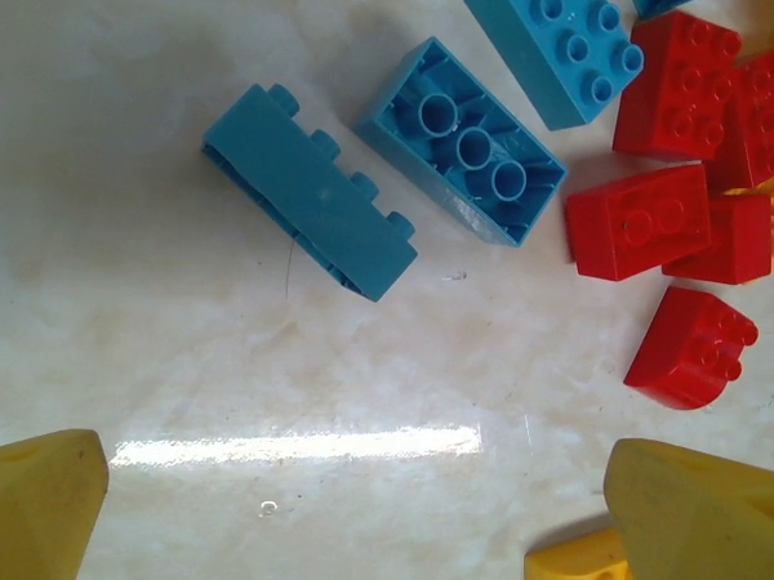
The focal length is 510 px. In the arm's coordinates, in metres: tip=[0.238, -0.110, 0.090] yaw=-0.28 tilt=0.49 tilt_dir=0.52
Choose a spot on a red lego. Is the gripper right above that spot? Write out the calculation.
Red lego: pixel (686, 361)
Where the gripper would land: (271, 353)
Gap right in the picture ≈ 0.164 m
Gap up in the picture ≈ -0.012 m
Picture right, in the arm's axes = (cos(yaw), sin(yaw)) = (cos(-0.28), sin(-0.28)) = (0.961, -0.276)
Picture up, in the arm's axes = (-sin(yaw), cos(yaw)) = (0.276, 0.961)
Move = gap right × picture right + gap up × picture up = 0.164 × (0.961, -0.276) + (-0.012) × (0.276, 0.961) = (0.154, -0.057) m
Target = tip + move = (0.238, -0.110) + (0.154, -0.057) = (0.392, -0.167) m
Length of the move = √(0.154² + (-0.057)²) = 0.164 m
Lined up (within 0.02 m)? 0.164 ≥ 0.02, so no
